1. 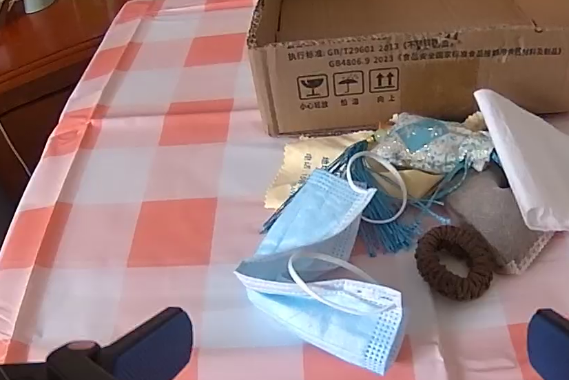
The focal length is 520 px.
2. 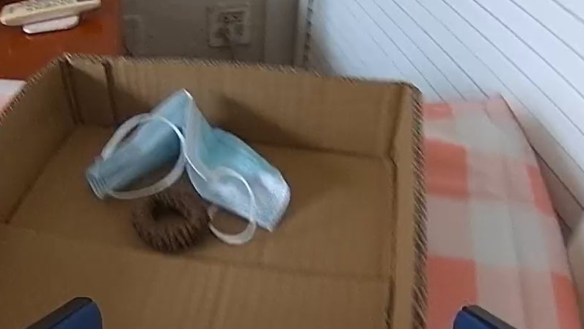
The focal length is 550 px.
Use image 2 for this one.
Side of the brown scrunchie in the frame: left.
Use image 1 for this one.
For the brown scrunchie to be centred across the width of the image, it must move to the left.
